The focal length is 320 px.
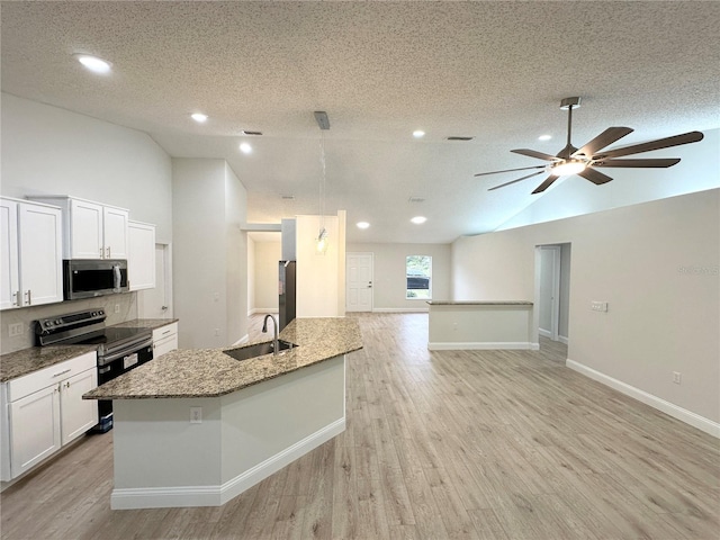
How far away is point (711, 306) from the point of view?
306cm

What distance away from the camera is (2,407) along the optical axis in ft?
6.91

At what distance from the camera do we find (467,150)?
16.7 feet

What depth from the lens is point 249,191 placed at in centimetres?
662

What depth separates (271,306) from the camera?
1066 cm

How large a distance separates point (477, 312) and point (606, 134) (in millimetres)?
4038

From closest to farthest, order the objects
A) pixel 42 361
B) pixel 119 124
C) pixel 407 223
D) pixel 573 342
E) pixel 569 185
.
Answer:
pixel 42 361 < pixel 119 124 < pixel 573 342 < pixel 569 185 < pixel 407 223

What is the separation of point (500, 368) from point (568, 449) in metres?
2.14

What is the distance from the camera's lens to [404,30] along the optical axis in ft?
6.03

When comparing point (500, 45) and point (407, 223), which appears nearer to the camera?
point (500, 45)

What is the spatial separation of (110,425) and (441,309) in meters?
4.93

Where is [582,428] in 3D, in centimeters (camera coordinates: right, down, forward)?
(218, 155, 310)

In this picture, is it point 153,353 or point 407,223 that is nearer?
point 153,353

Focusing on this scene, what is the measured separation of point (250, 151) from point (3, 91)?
2718 millimetres

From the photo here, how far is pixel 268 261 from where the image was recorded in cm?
1041

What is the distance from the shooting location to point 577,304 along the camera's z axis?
4.76 m

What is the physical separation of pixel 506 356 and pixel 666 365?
225 centimetres

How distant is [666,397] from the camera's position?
344 cm

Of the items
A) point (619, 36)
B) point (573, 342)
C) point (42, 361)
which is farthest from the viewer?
point (573, 342)

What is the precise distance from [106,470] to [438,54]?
12.8ft

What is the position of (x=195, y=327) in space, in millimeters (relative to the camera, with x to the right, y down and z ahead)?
(-2670, 939, 5117)

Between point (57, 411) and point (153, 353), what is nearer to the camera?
point (57, 411)

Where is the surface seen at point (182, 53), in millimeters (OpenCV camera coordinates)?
(-1167, -1426, 2080)
